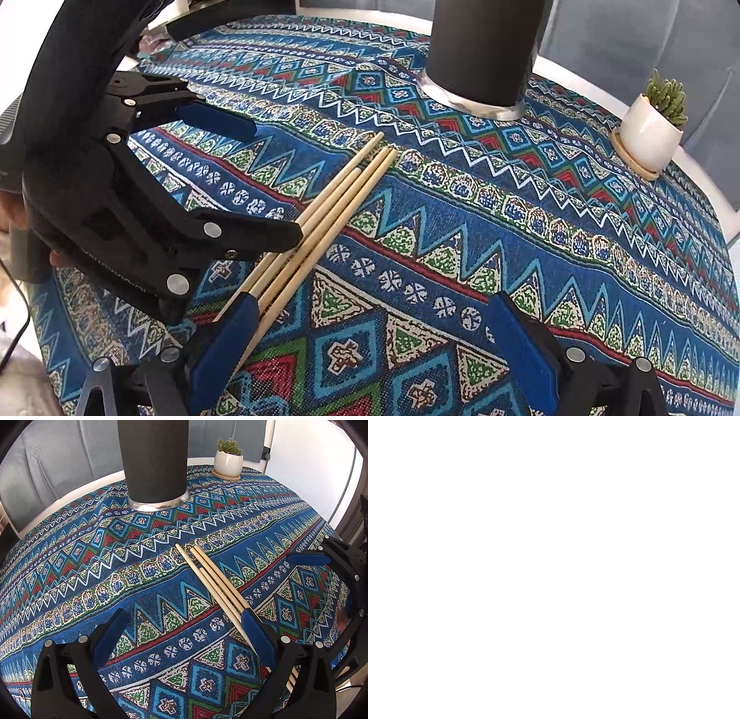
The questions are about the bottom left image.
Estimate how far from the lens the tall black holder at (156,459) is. About 144 mm.
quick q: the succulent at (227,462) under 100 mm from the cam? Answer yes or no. No.
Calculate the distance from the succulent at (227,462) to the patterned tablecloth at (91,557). About 359 mm.
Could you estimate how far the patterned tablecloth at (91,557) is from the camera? About 152 mm.
